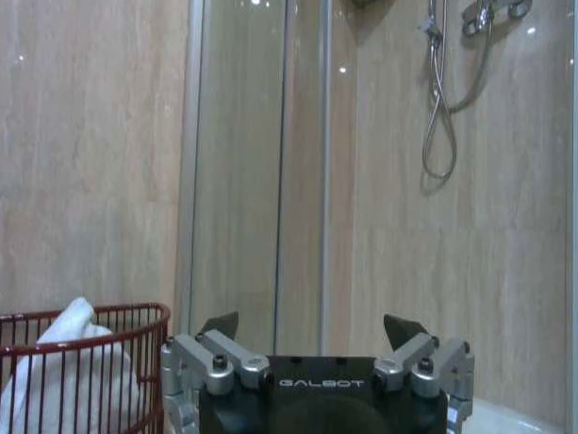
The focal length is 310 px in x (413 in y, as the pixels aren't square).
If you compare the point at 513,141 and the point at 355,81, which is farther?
the point at 355,81

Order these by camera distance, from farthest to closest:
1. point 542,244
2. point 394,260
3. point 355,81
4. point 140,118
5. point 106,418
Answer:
point 355,81
point 394,260
point 542,244
point 140,118
point 106,418

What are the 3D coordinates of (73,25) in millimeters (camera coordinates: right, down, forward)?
(-492, -327, 719)

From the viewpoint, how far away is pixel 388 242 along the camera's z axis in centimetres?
134.0

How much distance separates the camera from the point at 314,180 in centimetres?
60.5

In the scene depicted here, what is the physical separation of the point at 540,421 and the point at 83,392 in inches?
48.86

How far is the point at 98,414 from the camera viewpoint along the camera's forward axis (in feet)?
1.79

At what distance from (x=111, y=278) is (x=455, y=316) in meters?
1.14

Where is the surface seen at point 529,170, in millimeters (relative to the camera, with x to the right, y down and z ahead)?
(821, -119, 1023)

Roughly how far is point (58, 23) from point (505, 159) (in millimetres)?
1350

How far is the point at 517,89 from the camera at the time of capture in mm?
1067

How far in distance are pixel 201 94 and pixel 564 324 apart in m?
1.16

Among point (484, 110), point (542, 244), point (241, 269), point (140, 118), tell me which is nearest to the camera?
point (241, 269)

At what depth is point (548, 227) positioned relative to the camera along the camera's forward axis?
0.98 m

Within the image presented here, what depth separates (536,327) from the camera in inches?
38.37

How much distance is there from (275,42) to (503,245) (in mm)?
940

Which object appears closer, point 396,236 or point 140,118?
point 140,118

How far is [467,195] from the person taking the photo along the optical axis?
114.8cm

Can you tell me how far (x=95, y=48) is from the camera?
0.75 m

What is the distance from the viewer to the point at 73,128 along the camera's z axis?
0.72 metres

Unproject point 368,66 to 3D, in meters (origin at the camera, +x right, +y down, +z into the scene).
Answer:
(0.388, -0.547, 1.484)

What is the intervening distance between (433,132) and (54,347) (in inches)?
51.01

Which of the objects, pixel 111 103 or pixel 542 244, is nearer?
pixel 111 103
